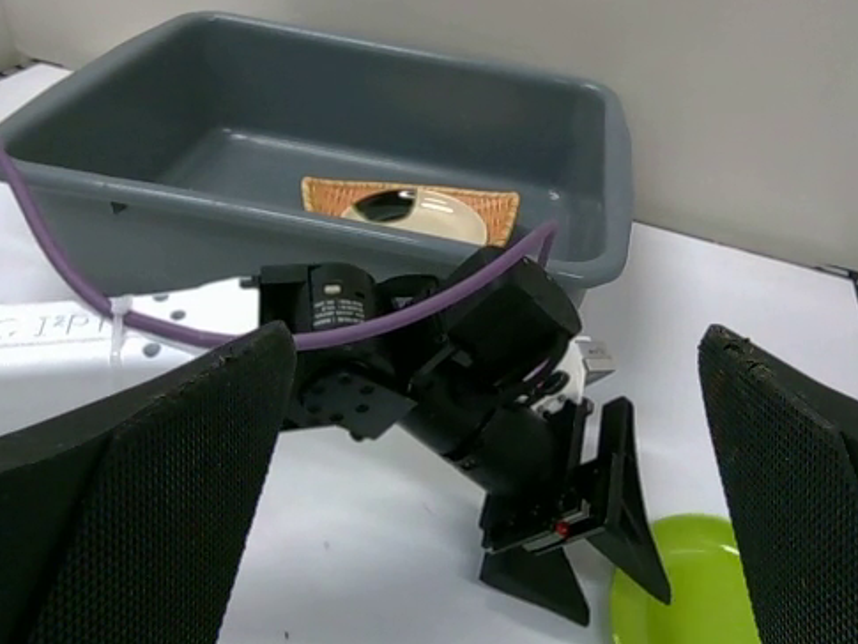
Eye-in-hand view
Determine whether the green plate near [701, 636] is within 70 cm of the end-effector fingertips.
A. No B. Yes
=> B
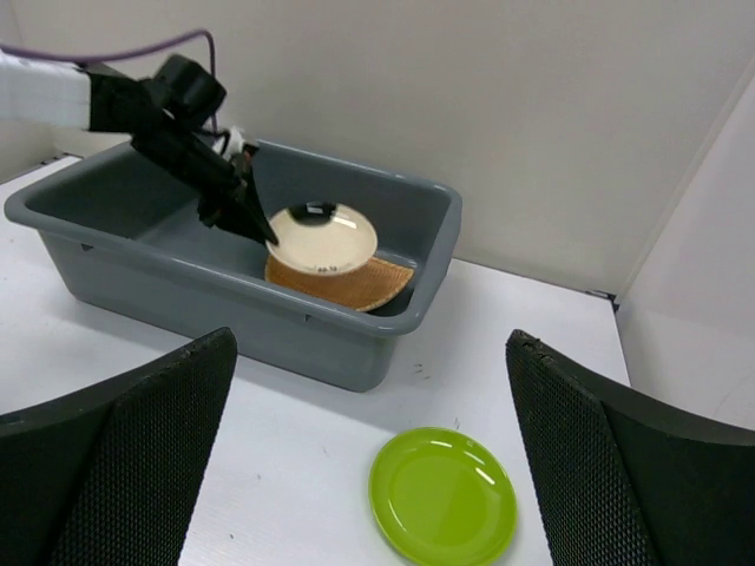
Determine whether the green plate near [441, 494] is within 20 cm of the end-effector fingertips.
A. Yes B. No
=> B
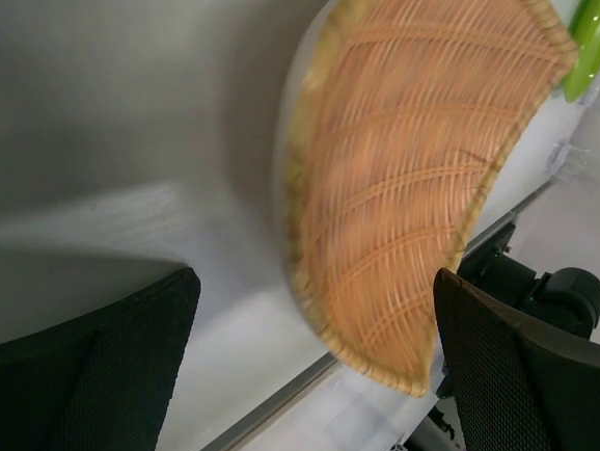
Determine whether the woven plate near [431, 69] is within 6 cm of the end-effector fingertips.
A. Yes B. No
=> B
